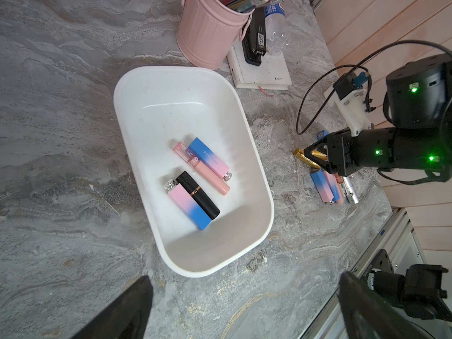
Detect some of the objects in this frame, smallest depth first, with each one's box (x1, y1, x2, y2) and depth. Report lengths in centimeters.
1. pink lip gloss tube: [165, 180, 212, 230]; 25.9 cm
2. black lipstick tube: [175, 171, 220, 220]; 27.1 cm
3. pink metal bucket: [177, 0, 253, 70]; 27.8 cm
4. pink lip gloss tube: [173, 142, 230, 195]; 28.4 cm
5. white plastic tray: [114, 66, 274, 277]; 28.7 cm
6. black stapler: [242, 7, 266, 66]; 36.0 cm
7. clear plastic bottle: [264, 3, 289, 55]; 36.3 cm
8. white book: [227, 40, 292, 90]; 41.1 cm

